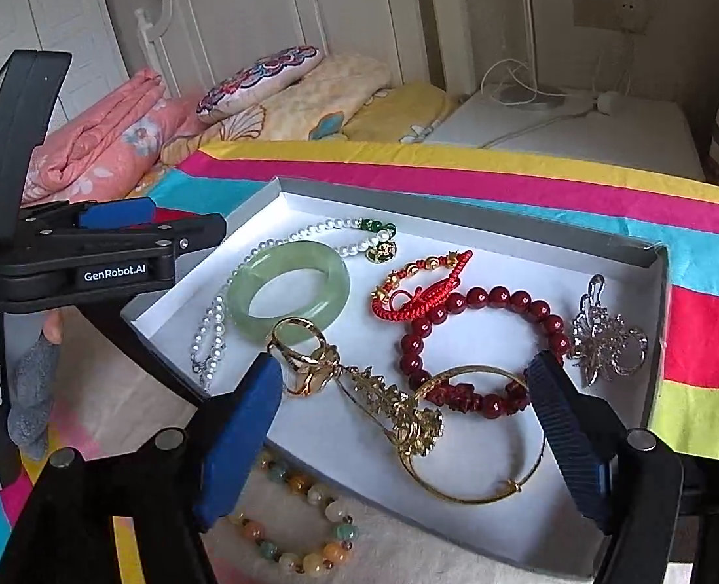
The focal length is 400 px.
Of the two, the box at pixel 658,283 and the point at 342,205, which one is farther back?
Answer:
the point at 342,205
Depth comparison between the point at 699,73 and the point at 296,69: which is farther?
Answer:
the point at 296,69
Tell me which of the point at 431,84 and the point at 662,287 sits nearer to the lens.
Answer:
the point at 662,287
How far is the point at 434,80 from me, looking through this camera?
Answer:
0.943 m
